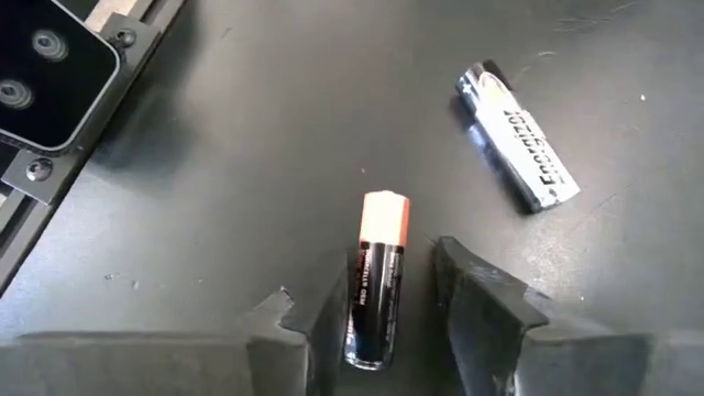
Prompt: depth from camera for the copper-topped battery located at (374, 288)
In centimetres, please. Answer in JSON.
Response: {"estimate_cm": 9.3}

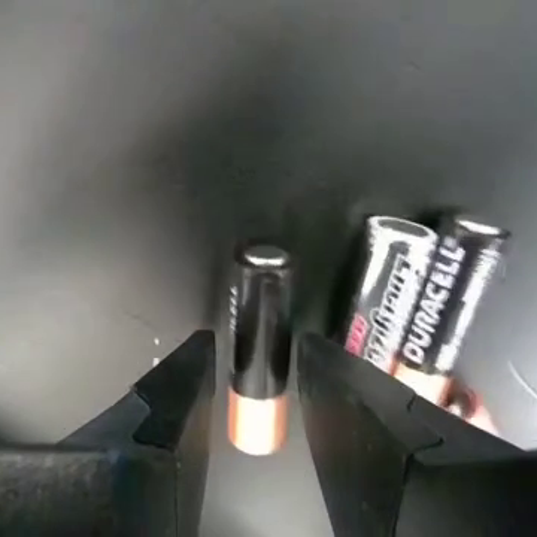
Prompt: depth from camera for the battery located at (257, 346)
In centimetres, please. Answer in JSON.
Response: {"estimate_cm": 10.3}

